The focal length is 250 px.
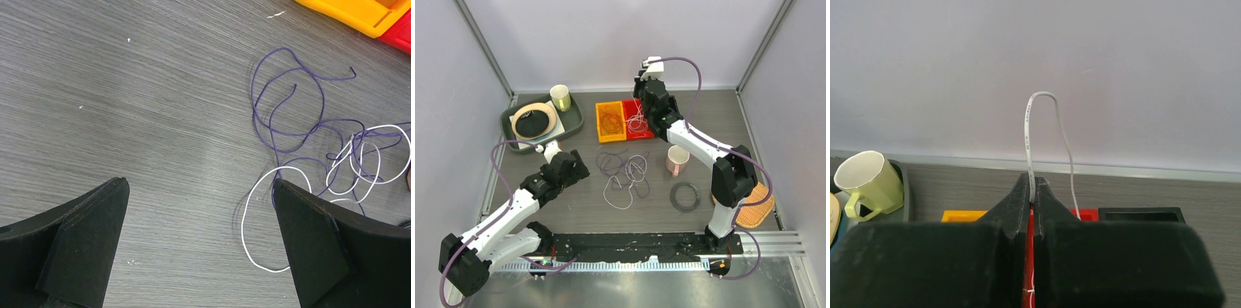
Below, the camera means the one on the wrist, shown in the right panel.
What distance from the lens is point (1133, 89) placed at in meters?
0.397

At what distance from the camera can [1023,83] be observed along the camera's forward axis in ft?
1.369

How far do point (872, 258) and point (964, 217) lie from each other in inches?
15.06

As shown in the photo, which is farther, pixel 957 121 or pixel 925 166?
pixel 925 166

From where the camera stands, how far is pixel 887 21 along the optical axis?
14.50 inches

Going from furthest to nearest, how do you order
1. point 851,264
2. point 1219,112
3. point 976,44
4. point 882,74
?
point 882,74 → point 1219,112 → point 976,44 → point 851,264

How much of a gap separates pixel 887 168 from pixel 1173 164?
549mm

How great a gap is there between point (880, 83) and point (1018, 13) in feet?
0.979

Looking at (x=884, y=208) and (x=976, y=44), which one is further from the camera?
(x=884, y=208)

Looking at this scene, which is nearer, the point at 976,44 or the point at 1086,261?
the point at 1086,261

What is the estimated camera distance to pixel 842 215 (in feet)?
1.433

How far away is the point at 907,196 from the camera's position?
1.462ft

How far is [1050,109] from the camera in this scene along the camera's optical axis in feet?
1.480

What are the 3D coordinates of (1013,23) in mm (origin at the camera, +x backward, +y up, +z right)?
(-345, 180, -31)

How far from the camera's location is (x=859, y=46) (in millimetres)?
407

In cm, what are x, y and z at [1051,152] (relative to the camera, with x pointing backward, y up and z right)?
(-54.0, 0.3, 3.3)

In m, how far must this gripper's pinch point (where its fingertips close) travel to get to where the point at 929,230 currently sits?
0.117

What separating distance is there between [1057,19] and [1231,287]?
0.455 m

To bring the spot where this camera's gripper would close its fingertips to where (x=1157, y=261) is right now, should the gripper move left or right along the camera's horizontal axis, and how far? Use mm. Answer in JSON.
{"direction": "right", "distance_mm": 18}

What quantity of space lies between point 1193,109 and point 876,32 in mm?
518

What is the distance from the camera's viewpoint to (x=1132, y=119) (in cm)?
44.2

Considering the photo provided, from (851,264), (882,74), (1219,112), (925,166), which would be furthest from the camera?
(925,166)

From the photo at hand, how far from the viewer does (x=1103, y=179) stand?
0.505m

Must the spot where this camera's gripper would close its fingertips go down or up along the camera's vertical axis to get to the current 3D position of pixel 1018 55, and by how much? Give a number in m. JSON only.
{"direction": "up", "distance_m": 0.167}

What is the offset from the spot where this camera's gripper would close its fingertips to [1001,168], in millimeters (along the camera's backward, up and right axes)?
(-408, -15, -75)

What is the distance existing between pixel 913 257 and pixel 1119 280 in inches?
1.00

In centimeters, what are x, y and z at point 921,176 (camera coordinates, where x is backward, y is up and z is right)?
(-55.0, -5.1, -25.3)
